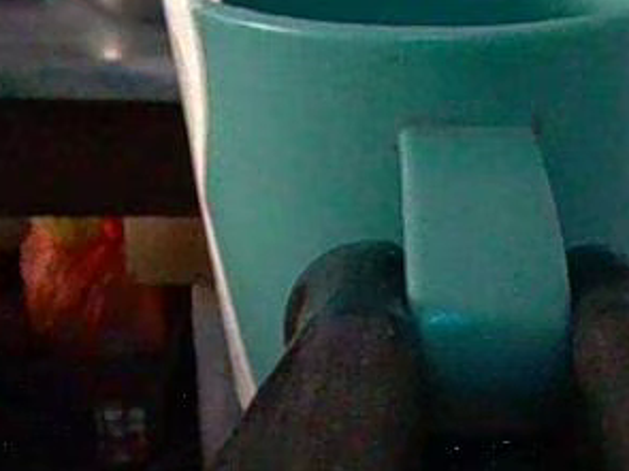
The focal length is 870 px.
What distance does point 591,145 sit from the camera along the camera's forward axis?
9.6cm

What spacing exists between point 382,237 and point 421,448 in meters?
0.04

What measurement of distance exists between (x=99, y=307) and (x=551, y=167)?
1.04 m

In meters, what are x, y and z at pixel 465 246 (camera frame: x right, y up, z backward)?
(0.014, -0.001, -0.079)

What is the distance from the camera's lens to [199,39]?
10.6 centimetres

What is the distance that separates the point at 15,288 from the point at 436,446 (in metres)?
1.10

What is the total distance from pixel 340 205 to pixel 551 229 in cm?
2.8

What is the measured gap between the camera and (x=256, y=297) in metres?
0.12

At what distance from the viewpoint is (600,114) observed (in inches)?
3.71

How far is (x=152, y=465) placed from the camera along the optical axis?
3.952 ft

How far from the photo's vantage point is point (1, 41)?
0.47 metres

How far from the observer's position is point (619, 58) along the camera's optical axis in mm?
92

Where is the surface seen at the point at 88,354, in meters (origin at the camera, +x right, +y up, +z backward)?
(-0.284, -0.152, -1.122)

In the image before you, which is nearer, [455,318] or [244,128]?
[455,318]

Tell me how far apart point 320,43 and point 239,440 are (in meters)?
0.04

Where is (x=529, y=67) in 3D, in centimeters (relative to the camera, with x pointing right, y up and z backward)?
(2.2, 1.7, -8.9)

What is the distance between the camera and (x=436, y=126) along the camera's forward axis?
0.09 metres

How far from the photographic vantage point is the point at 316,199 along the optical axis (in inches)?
4.03

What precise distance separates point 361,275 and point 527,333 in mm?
18
